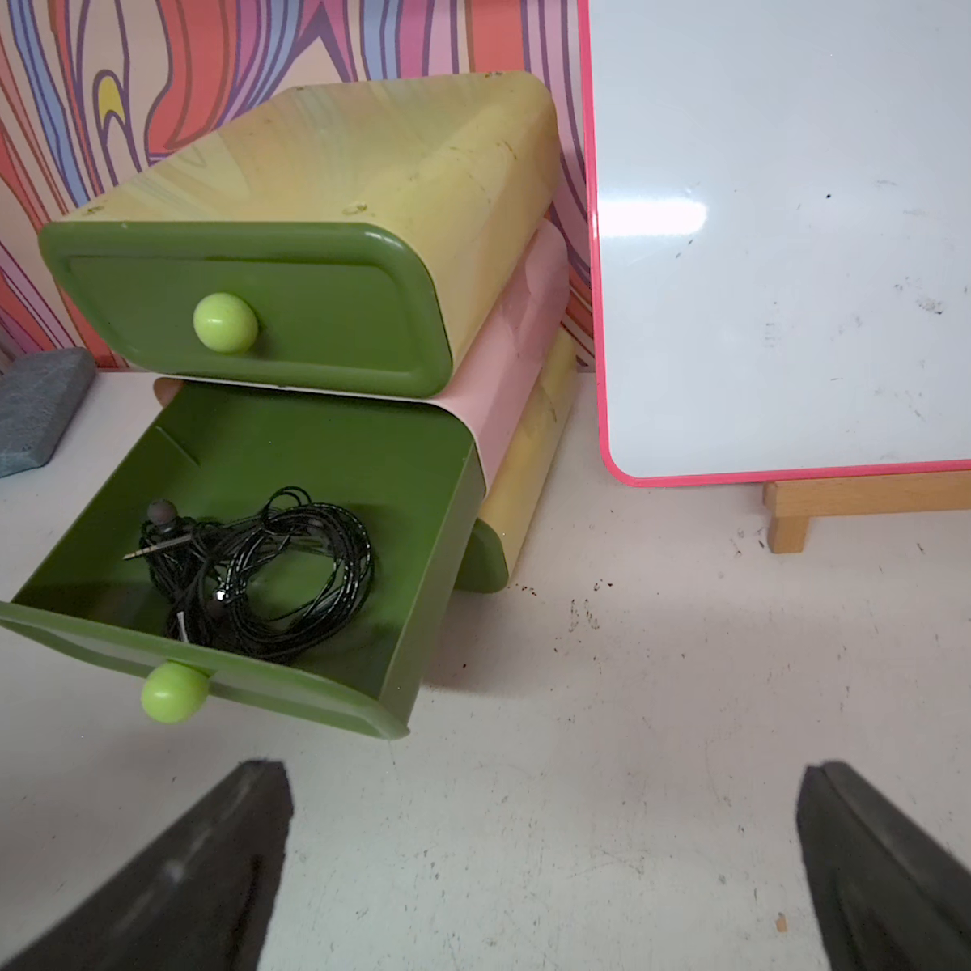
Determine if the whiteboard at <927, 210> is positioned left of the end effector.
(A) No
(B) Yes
(A) No
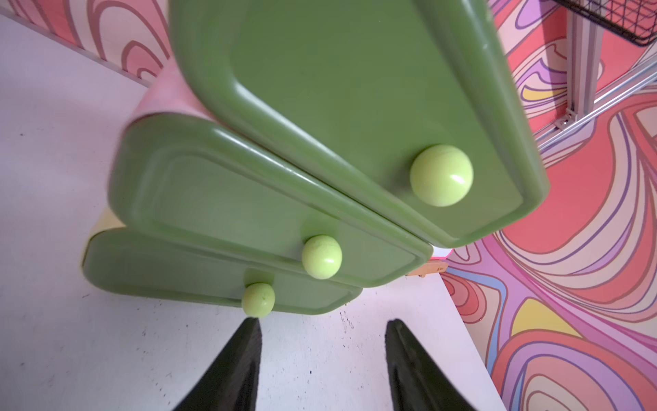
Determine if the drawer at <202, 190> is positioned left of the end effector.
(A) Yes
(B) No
(A) Yes
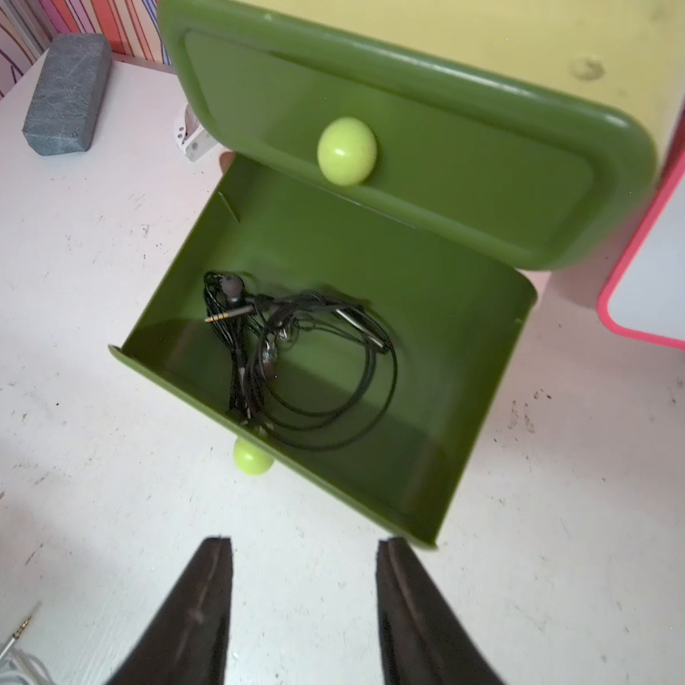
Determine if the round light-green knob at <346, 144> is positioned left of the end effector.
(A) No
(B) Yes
(A) No
